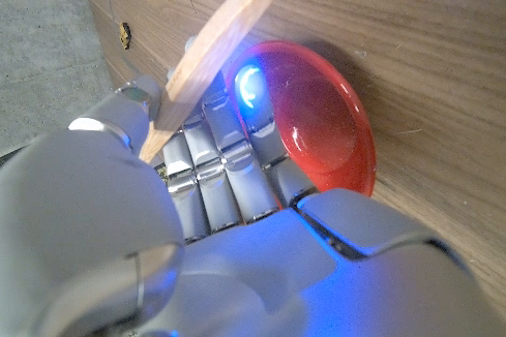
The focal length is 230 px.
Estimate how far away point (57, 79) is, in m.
0.78
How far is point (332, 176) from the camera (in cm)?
22.7
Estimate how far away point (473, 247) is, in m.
0.16
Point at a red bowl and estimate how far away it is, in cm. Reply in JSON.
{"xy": [321, 118], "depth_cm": 21.8}
